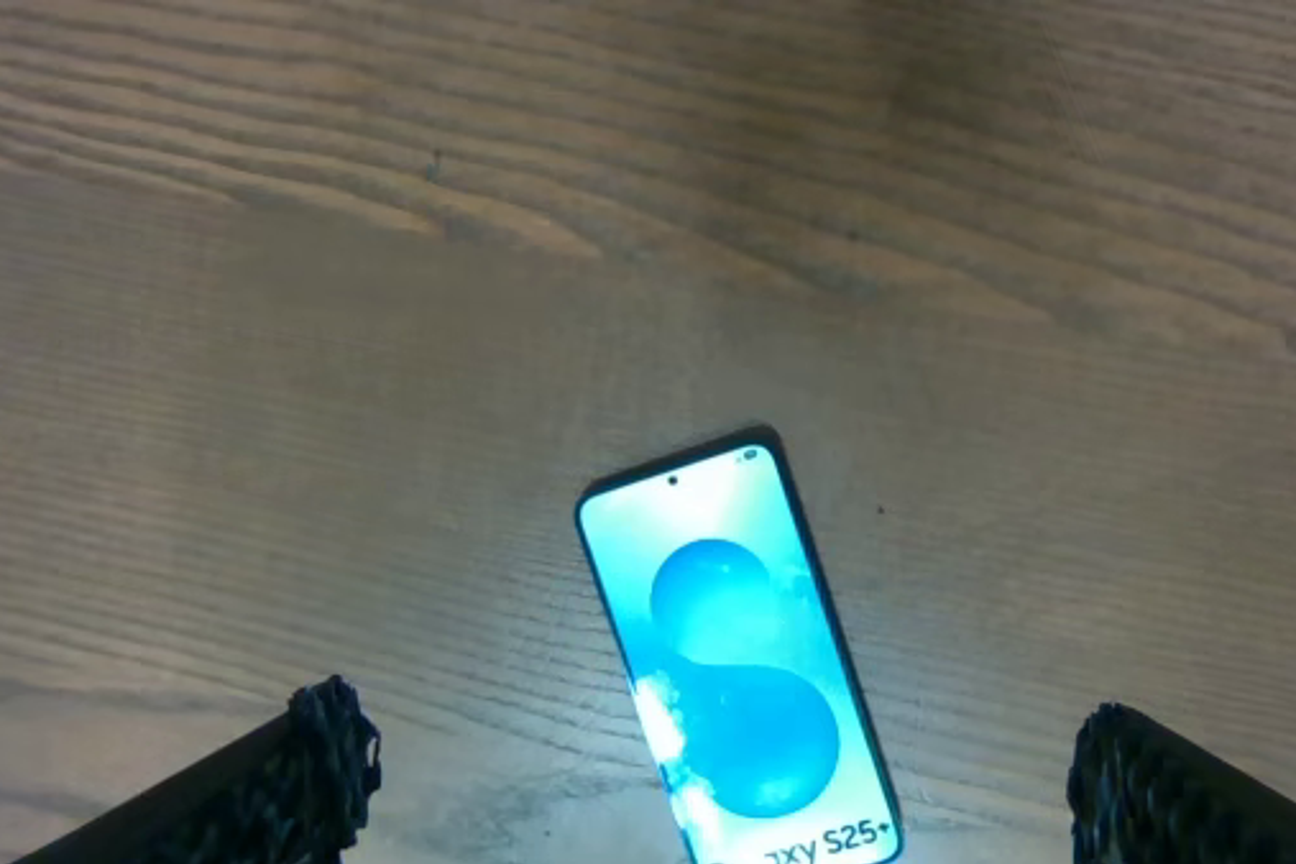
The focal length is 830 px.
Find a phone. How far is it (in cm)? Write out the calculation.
Position in the image: (704, 561)
Endpoints: (638, 704), (842, 638)
Size in pixels = √((842 - 638)² + (704 - 638)²) = 214 px
Physical size ≈ 7.6 cm
Depth = focal length × physical size / size in pixels = 830 × 7.6 / 214 = 29.5 cm
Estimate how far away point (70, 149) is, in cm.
30.1
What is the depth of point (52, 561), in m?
0.308
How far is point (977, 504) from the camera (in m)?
0.294
